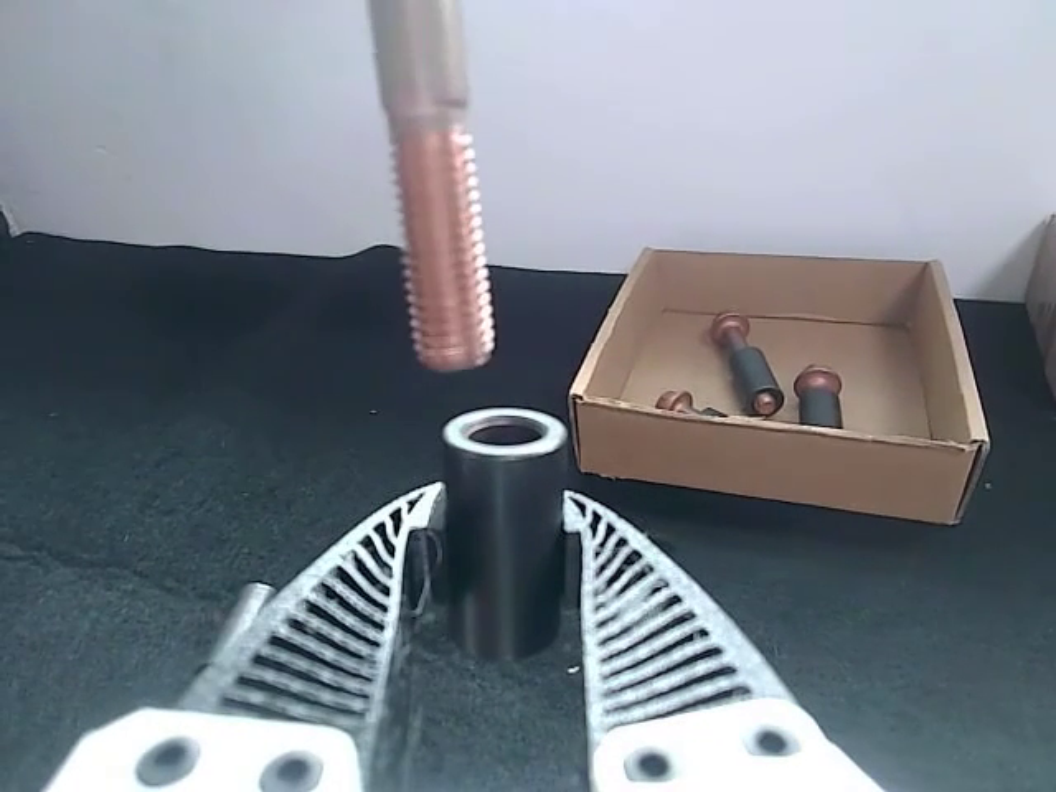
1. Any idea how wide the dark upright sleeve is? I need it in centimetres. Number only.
1.9
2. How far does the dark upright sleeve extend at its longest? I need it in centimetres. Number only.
4.1
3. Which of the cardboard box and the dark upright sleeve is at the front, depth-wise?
dark upright sleeve
